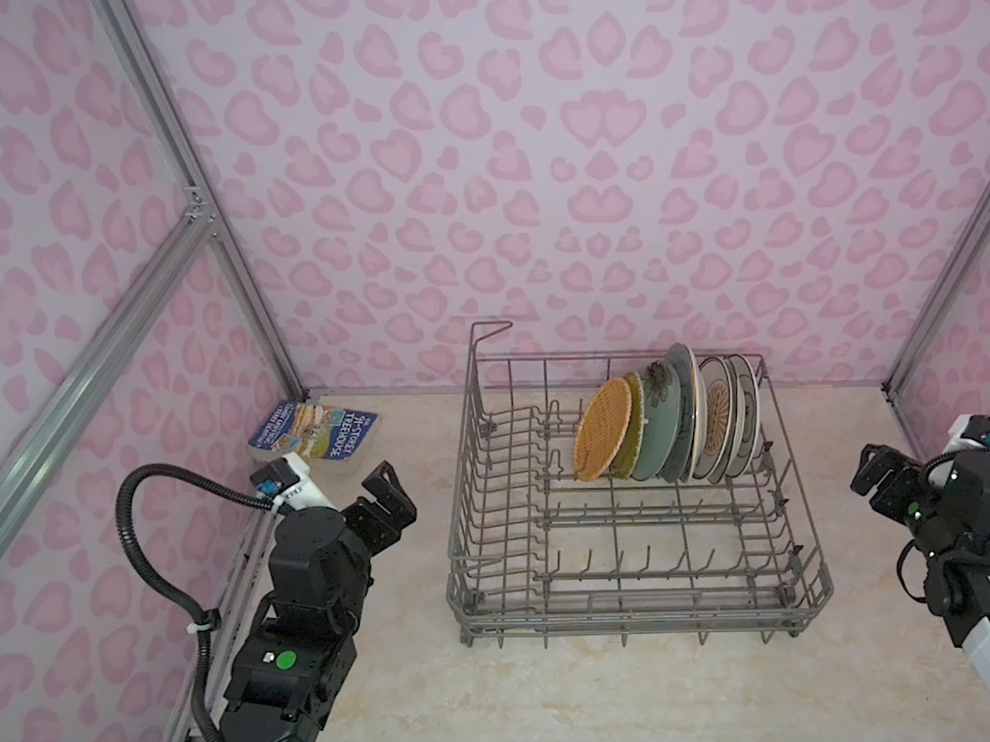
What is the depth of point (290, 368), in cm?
119.8
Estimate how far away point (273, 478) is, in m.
0.601
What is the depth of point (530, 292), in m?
1.102
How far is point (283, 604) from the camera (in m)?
0.534
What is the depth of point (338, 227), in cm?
99.6
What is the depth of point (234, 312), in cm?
105.3
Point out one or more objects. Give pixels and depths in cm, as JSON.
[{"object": "grey metal frame post", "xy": [209, 206], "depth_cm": 93.0}, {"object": "colourful book", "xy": [313, 432], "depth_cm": 113.1}]
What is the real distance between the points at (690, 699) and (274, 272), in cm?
94.4
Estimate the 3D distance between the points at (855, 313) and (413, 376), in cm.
84.3
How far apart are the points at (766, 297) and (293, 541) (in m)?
0.897
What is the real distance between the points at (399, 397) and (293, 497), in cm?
63.2
